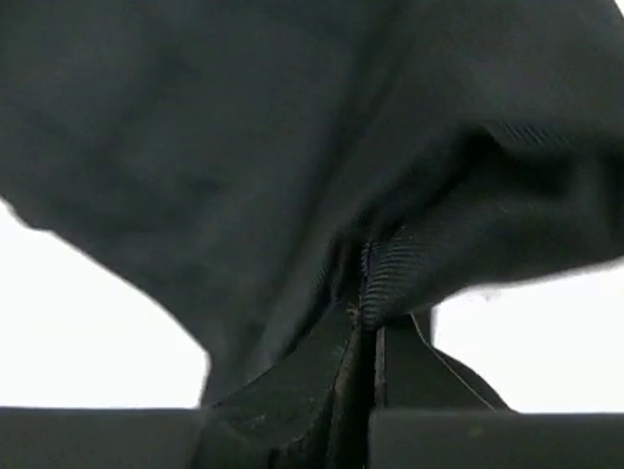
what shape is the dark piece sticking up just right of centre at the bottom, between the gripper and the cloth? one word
Triangular

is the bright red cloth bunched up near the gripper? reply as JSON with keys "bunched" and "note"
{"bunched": true, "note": "the cloth is black or dark grey, not bright red"}

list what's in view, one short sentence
A piece of dark fabric, dark gripper parts along the bottom edge, and a bright white background.

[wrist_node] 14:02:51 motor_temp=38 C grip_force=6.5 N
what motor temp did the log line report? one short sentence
The motor temp was 38 C.

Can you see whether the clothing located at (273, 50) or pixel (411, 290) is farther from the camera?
Measured from the camera, the farther of the clothing located at (273, 50) and pixel (411, 290) is the clothing located at (273, 50).

